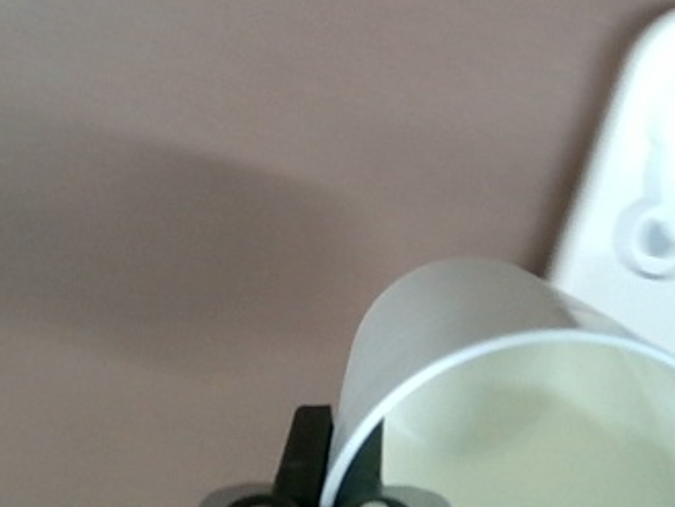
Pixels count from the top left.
Point to the cup. (Use "null" if it's out of view.) 544,450
